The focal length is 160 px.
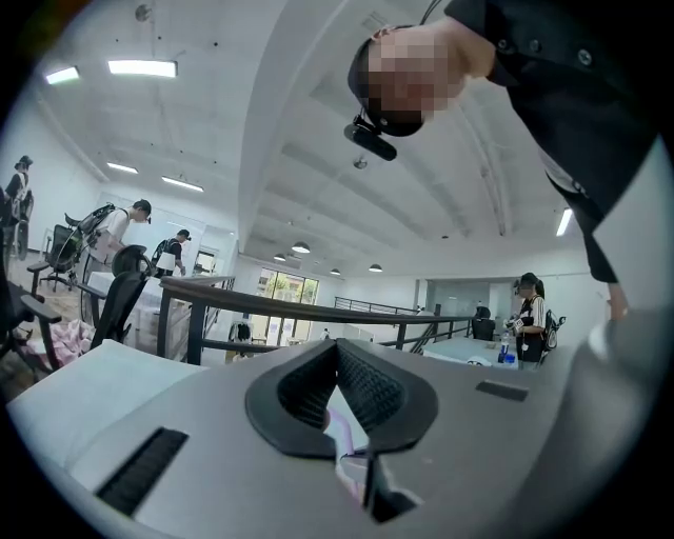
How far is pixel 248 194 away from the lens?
187.8 centimetres

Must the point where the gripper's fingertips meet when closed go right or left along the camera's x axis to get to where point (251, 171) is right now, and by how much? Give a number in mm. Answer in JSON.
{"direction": "left", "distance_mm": 898}

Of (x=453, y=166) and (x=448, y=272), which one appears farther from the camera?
(x=448, y=272)

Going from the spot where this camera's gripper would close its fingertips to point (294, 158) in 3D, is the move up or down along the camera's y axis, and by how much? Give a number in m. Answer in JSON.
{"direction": "up", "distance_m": 2.282}

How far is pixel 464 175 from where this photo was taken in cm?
231.1

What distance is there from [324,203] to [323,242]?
2.726 meters

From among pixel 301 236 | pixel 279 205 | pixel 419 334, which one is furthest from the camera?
pixel 301 236

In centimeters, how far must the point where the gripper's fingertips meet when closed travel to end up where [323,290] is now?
772.1

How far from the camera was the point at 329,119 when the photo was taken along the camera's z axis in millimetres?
1979

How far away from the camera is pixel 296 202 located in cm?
453.1

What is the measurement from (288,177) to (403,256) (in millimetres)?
5145

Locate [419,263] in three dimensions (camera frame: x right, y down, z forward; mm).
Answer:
(3227, -50, 5665)

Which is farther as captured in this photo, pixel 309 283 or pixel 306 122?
pixel 309 283

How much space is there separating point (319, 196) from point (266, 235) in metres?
4.071

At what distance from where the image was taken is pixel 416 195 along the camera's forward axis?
339.1 cm

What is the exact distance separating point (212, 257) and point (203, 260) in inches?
11.18

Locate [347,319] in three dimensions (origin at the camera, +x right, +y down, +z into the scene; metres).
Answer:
(0.070, 0.334, 0.937)

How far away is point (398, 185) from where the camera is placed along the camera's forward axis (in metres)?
3.239

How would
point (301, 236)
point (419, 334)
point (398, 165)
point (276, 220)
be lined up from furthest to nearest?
point (301, 236), point (276, 220), point (419, 334), point (398, 165)

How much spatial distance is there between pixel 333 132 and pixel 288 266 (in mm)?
5847

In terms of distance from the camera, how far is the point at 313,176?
11.170ft

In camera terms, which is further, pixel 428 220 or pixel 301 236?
pixel 301 236

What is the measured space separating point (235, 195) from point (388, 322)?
5354 millimetres

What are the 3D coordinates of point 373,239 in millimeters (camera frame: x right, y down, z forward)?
(1498, -1014, 6137)

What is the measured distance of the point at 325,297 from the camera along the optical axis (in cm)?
771.4

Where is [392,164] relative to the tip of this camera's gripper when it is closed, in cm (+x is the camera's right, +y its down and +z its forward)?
(110.1, -201.7, 259.2)

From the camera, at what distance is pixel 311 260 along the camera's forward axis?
25.147ft
